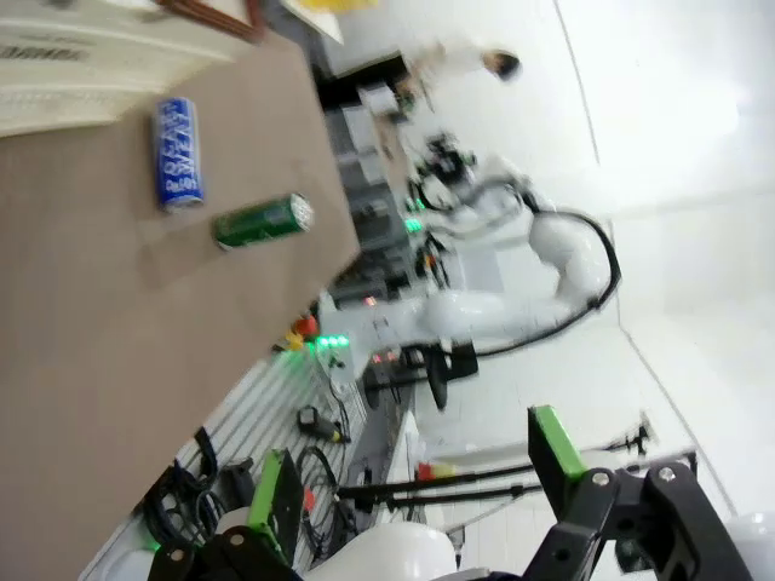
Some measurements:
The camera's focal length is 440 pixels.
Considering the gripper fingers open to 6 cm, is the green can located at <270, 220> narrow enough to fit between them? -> Yes
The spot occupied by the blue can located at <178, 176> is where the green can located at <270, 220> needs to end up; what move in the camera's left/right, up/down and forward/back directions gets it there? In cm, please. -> Left: 8.8 cm, up: 4.0 cm, back: 8.7 cm
